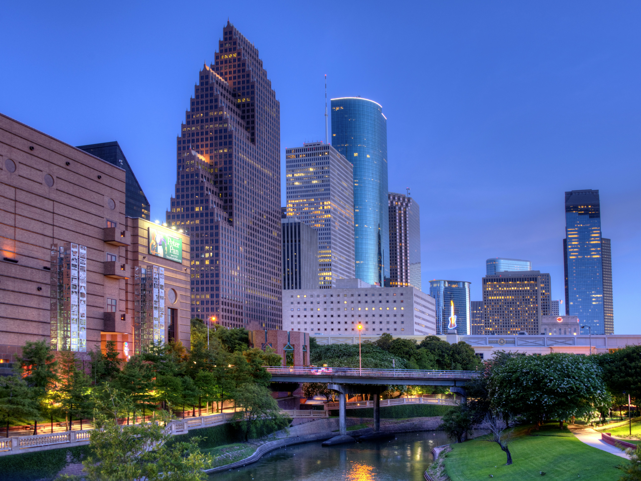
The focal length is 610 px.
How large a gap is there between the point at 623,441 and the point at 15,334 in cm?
6740

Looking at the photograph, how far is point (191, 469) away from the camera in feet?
127

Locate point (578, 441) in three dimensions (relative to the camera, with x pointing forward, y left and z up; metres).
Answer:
(58.62, -25.05, -19.53)

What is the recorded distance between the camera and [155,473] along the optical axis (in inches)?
1280

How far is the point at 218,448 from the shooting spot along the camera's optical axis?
251 ft

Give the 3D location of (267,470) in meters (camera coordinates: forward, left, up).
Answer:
(71.72, 6.17, -26.83)

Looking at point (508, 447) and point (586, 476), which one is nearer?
point (586, 476)

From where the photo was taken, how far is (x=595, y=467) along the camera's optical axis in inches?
1853

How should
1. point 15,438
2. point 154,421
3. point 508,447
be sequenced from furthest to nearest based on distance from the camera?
point 508,447 > point 15,438 > point 154,421

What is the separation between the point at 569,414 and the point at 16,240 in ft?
225

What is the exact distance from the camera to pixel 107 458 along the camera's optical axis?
3460cm

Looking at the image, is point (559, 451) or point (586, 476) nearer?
point (586, 476)

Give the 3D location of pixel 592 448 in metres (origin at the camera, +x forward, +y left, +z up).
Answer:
(54.45, -24.56, -18.72)

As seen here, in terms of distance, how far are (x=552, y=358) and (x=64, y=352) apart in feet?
187

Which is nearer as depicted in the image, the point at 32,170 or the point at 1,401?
the point at 1,401

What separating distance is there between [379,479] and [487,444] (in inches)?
568

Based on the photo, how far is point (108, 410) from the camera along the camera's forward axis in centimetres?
6143

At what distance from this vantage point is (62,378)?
67.5 m

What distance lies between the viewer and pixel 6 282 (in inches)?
2947

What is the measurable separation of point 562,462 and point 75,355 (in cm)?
5951

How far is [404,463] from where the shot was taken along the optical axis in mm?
77025

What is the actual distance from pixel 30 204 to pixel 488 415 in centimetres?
6299

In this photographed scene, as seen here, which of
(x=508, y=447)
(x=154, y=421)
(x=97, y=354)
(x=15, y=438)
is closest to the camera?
(x=154, y=421)
